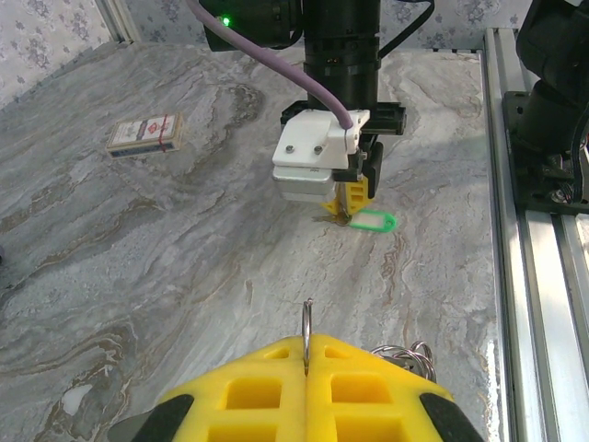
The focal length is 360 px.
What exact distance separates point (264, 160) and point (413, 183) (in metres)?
0.169

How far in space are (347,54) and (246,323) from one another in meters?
0.215

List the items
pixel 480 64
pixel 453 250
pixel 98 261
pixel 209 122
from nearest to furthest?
pixel 453 250
pixel 98 261
pixel 209 122
pixel 480 64

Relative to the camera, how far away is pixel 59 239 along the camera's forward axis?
0.370 m

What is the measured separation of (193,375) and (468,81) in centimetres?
49.2

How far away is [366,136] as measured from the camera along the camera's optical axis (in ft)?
0.918

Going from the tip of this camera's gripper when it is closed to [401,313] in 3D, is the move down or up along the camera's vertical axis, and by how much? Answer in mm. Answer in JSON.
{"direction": "down", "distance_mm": 37}

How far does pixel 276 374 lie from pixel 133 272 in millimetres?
302

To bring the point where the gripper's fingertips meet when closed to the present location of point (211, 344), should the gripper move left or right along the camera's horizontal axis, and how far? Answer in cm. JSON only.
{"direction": "left", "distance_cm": 7.0}

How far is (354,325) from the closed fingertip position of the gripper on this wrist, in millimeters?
196

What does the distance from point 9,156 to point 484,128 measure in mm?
613

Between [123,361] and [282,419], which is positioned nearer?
[282,419]

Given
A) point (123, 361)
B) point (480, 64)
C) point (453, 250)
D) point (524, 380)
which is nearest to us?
point (524, 380)

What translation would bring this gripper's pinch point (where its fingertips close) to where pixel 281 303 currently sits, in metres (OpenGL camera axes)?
(-0.016, -0.032, -0.205)

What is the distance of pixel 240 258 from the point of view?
1.092 feet

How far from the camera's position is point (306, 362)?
0.076 metres

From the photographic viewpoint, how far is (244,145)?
1.462 feet

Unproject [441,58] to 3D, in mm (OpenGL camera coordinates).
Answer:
(216, 247, -544)

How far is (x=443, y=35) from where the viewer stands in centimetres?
62.0

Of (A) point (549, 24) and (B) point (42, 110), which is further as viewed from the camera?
(B) point (42, 110)

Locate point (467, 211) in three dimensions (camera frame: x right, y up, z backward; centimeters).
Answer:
(16.0, 1.0, -34.3)

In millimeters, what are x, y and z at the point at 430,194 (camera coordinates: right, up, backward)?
(131, 27, -361)

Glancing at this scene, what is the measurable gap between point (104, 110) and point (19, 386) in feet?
1.328

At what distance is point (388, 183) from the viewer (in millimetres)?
377

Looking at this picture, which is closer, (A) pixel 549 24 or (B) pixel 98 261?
(A) pixel 549 24

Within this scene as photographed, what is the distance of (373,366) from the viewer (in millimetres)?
73

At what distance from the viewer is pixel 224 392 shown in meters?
0.067
